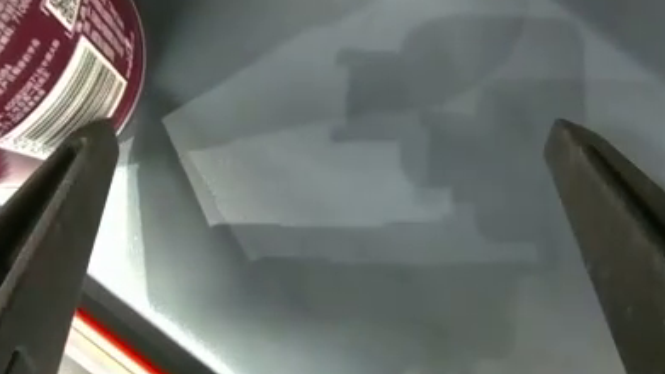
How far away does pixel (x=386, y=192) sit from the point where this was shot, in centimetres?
~14.7 centimetres.
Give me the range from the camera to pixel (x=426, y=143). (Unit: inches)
~5.8 inches.
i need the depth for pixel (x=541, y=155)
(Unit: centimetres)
~14.9 centimetres.
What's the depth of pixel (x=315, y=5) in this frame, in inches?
~5.7 inches.
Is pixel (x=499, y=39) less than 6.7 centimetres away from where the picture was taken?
No.
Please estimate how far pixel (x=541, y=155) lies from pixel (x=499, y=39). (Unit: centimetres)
~3.2 centimetres.
